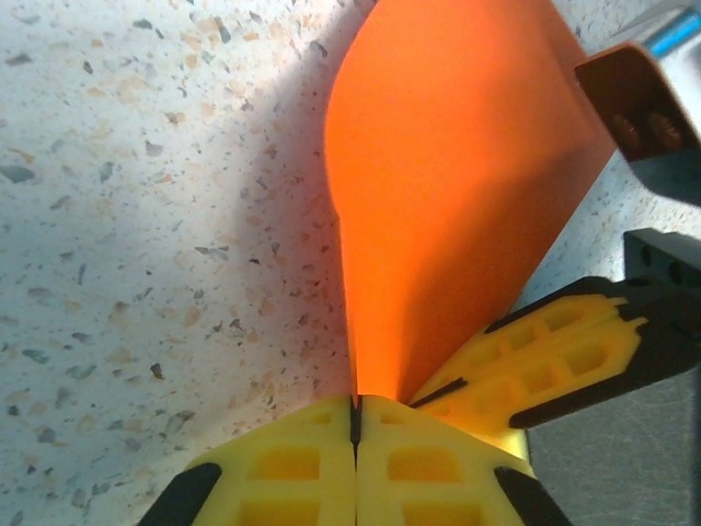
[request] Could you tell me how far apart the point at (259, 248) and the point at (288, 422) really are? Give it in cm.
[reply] About 3.7 cm
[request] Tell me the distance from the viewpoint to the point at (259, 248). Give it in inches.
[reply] About 3.7 in
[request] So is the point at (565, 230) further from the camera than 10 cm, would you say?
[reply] Yes
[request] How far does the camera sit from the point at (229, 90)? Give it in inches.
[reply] About 3.4 in
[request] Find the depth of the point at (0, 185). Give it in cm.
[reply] About 6.8 cm
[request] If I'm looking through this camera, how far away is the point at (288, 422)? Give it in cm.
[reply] About 7.6 cm
